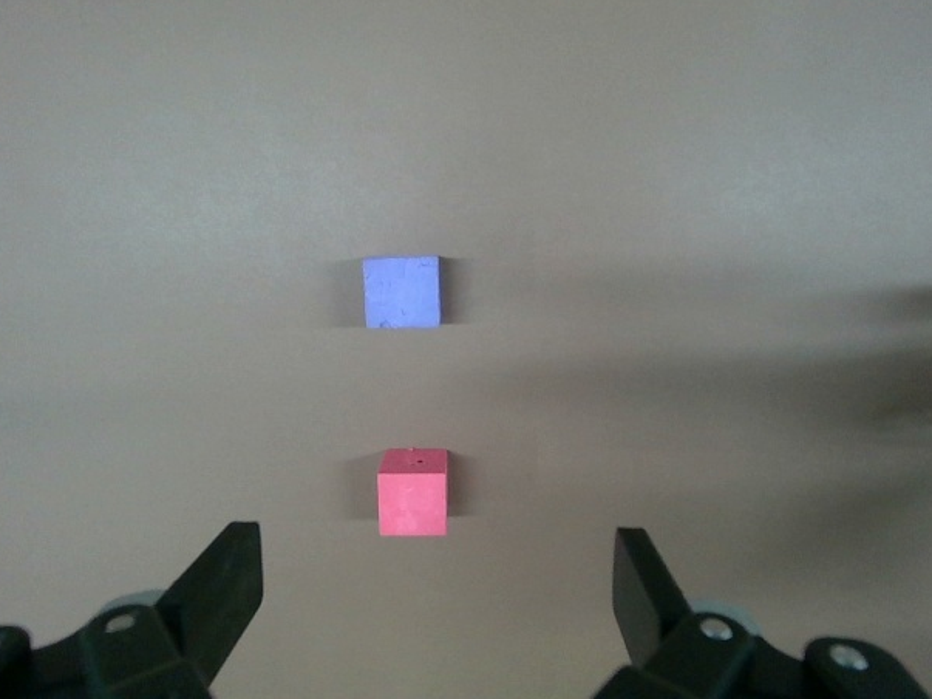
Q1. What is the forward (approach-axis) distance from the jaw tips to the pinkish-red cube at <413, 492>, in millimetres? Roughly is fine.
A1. 353

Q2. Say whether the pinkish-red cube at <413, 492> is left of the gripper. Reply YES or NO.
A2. YES

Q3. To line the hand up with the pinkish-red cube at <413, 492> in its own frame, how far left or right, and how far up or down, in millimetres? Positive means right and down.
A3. (-45, 108)

